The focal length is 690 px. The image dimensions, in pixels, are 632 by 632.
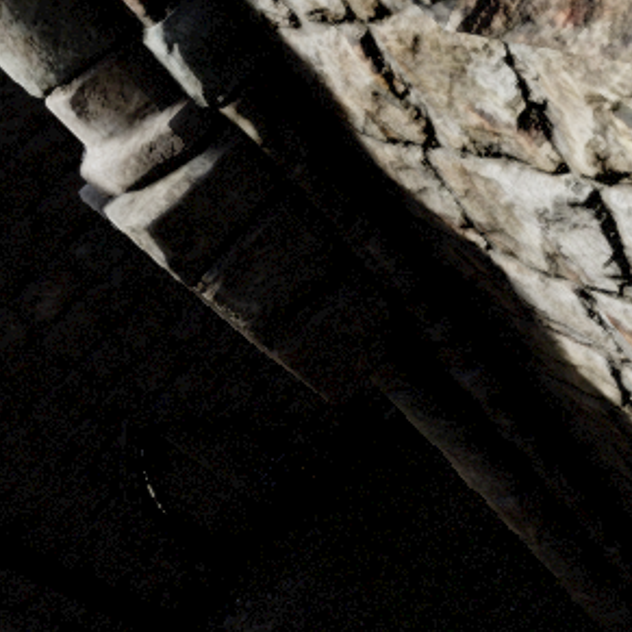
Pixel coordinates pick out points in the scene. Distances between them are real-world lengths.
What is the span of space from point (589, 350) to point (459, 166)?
94 cm

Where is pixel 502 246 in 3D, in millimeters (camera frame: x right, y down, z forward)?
(617, -234, 2202)

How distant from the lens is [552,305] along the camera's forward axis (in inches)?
90.9

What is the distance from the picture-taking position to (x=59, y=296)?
24.1ft

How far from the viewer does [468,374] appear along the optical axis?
3.23 meters

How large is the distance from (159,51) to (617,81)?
1566 mm

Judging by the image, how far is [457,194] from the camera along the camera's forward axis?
212 centimetres

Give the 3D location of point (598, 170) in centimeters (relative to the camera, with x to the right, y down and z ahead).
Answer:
(61, -32, 141)

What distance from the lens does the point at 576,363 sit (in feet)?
8.68

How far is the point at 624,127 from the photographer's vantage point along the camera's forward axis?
1.23 metres

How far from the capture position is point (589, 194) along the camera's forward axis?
152 cm

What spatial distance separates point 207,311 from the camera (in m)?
8.09

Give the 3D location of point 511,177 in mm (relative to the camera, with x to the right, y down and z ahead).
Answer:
(516, -369, 1746)

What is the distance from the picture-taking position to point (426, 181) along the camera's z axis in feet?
7.31
